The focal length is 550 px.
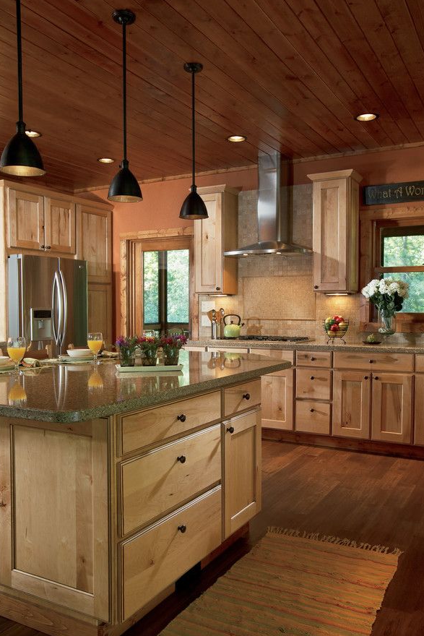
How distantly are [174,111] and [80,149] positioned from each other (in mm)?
1415

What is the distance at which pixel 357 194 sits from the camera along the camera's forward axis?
530cm

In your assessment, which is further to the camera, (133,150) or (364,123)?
(133,150)

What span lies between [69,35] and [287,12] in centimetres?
126

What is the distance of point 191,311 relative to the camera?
6.33m

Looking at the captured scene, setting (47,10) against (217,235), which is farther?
(217,235)

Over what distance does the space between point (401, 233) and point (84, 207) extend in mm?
3557

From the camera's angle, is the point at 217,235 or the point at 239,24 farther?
the point at 217,235

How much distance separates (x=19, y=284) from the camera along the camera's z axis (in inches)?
219

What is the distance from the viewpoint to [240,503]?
2.86 meters

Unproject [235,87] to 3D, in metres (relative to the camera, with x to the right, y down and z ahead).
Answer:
(0.17, -1.62, 3.92)

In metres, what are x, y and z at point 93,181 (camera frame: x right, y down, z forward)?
(-1.44, -1.65, 6.74)

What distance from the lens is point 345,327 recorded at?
205 inches

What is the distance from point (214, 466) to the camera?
8.45 feet

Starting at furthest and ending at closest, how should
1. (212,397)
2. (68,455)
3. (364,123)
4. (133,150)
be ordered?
(133,150), (364,123), (212,397), (68,455)

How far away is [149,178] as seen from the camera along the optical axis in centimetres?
655

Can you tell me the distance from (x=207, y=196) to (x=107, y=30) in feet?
8.91

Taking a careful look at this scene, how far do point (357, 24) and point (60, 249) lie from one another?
4.08 metres

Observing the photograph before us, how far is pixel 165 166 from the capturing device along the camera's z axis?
605 cm

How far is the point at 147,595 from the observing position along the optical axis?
2087 millimetres

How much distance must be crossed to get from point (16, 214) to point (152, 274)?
1.72 meters

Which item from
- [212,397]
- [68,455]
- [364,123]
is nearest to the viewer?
[68,455]

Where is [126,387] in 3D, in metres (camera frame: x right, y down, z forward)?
(-0.33, 0.27, 2.13)
